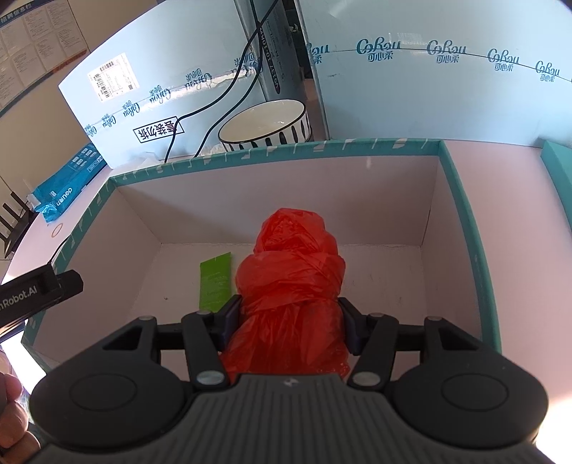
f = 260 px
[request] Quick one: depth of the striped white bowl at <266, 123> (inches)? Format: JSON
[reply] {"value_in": 13.1}
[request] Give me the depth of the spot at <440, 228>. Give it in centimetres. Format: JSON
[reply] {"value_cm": 16.5}
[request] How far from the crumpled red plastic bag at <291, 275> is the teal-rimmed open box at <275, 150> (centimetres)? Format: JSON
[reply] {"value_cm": 9.7}
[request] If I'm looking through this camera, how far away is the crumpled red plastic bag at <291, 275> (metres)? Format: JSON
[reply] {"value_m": 0.120}
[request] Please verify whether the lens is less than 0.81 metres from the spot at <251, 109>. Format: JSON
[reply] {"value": true}
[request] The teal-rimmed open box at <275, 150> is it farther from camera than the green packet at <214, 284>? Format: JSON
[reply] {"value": false}
